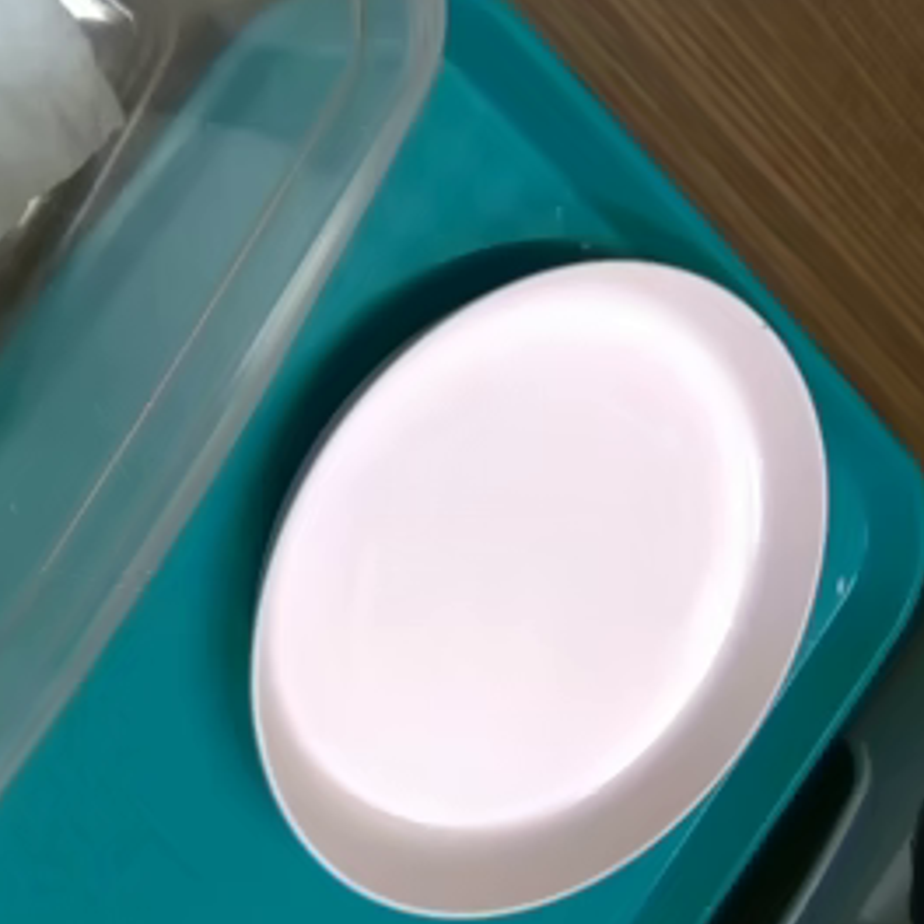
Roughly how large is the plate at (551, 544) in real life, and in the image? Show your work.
True size ≈ 18.8 cm
Opposite edges: (343, 880), (734, 295)
Size in the image = √((734 - 343)² + (880 - 295)²) = 704 px
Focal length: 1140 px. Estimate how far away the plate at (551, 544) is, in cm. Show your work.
Depth = focal length × true size / size in the image = 1140 × 18.8 / 704 = 30.4 cm
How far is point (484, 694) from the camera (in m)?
0.323
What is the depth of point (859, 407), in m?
0.358
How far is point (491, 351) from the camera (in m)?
0.293
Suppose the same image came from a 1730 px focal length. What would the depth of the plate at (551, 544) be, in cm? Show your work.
Depth = focal length × true size / size in the image = 1730 × 18.8 / 704 = 46.2 cm
